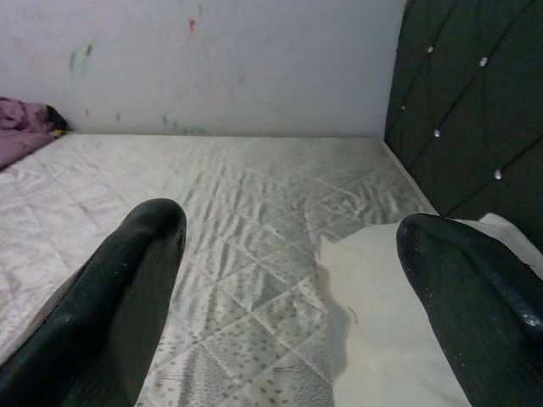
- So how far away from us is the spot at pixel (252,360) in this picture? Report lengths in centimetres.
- Roughly 50.2 cm
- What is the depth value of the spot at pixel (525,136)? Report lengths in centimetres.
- Roughly 55.0 cm
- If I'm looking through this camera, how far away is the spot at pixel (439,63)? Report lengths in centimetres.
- Roughly 83.6 cm
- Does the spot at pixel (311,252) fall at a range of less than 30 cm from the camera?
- No
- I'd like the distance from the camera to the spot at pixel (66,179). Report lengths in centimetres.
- Roughly 100.4 cm
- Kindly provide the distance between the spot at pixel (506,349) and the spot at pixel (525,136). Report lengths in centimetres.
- Roughly 62.4 cm
